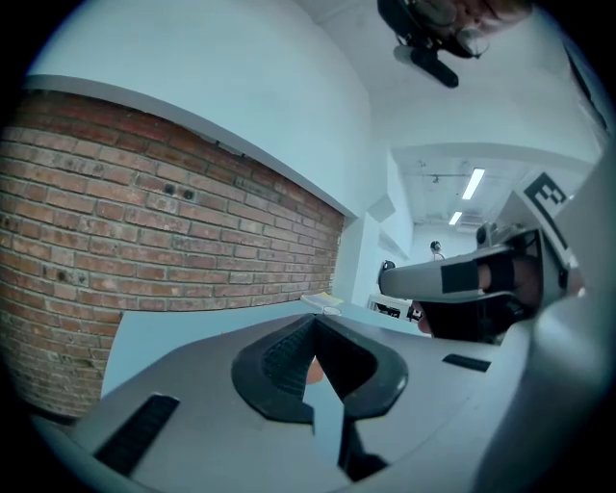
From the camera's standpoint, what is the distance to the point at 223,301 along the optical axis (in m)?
0.550

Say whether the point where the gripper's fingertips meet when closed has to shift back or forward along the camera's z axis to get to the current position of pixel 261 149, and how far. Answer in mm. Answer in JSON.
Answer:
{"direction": "forward", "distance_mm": 358}

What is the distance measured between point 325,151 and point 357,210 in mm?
506

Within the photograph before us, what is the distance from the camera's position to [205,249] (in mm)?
486

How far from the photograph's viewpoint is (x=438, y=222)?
411.2 centimetres

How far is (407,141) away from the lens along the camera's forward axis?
3.271ft

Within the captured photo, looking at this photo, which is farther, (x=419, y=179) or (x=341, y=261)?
(x=419, y=179)

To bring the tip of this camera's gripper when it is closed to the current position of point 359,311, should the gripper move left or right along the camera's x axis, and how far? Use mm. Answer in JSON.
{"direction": "right", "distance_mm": 299}

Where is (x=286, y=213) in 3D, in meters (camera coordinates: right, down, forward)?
(-0.132, -0.174, 0.760)

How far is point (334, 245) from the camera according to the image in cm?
113.6

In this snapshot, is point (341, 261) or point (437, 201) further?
point (437, 201)

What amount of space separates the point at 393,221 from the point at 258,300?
212.3 cm

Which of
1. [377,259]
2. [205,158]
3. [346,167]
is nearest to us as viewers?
[205,158]

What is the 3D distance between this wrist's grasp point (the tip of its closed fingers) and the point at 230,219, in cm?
57.6

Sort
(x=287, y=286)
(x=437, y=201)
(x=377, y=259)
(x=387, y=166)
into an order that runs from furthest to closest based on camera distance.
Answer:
(x=437, y=201), (x=377, y=259), (x=387, y=166), (x=287, y=286)

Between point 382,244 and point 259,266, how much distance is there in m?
2.059

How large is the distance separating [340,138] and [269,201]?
646 mm

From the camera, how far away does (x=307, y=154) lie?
63.4cm

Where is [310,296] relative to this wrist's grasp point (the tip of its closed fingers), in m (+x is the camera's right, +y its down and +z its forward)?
(-0.013, 0.286, 0.843)

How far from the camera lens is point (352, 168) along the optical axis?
3.175ft

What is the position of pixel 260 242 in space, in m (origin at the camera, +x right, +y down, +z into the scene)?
(-0.239, -0.017, 0.664)

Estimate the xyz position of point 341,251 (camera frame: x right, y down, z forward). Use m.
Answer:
(0.247, 0.049, 1.179)

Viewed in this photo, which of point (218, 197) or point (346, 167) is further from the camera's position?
point (346, 167)

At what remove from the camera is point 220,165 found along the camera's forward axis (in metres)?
0.481

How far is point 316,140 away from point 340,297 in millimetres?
1090

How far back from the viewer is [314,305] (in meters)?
0.818

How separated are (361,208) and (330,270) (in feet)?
1.816
